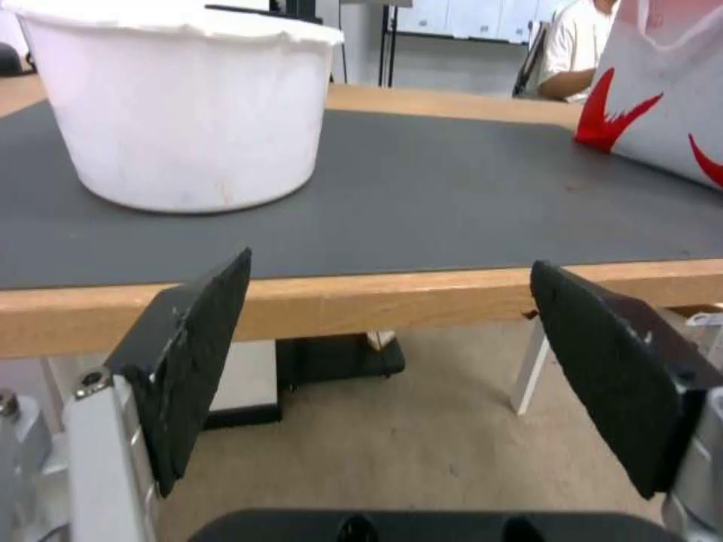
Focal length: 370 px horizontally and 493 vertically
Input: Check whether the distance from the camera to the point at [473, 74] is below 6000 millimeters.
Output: yes
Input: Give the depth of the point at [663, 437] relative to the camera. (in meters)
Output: About 0.076 meters from the camera.
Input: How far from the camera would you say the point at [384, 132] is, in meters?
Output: It's about 0.501 meters away.
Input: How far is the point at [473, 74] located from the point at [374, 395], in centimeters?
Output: About 257.6 centimeters, straight-line.
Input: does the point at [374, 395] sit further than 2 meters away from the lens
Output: no
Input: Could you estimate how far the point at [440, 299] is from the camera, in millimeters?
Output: Looks like 256 millimeters.
